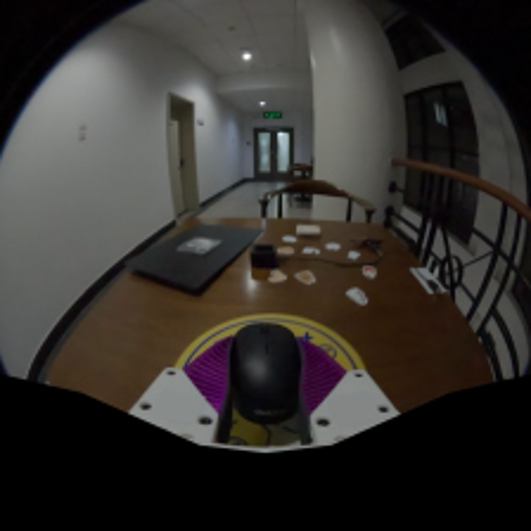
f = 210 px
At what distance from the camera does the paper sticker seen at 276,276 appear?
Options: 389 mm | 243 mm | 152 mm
389 mm
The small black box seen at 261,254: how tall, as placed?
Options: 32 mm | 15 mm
32 mm
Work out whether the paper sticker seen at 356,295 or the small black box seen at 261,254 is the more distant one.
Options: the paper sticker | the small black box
the small black box
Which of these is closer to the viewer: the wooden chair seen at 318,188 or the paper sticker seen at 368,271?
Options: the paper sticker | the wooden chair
the paper sticker
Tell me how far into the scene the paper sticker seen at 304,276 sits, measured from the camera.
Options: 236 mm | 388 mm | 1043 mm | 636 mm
388 mm
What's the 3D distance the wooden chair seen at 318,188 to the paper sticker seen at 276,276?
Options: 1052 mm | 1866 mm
1052 mm
